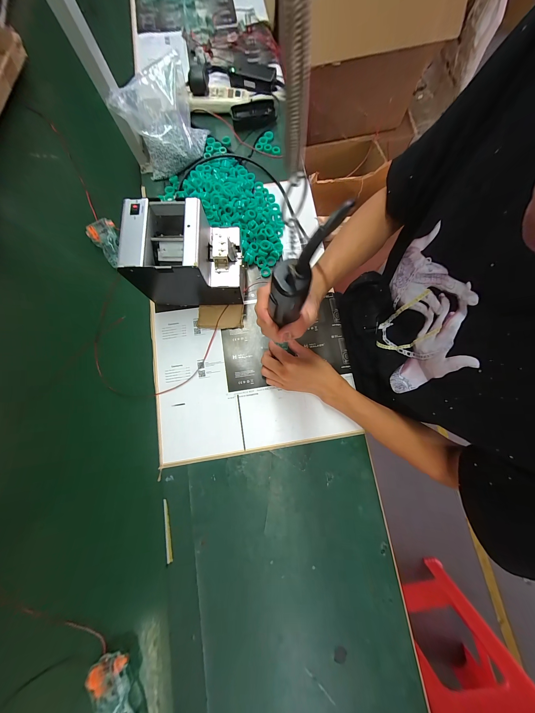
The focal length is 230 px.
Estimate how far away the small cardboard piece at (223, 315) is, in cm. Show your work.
Endpoints: (197, 318), (243, 316)
Physical size ≈ 9.8 cm
Apparent size = √((243 − 197)² + (318 − 316)²) = 46 px
Depth = focal length × physical size ÷ apparent size = 230 × 9.8 ÷ 46 = 49.0 cm
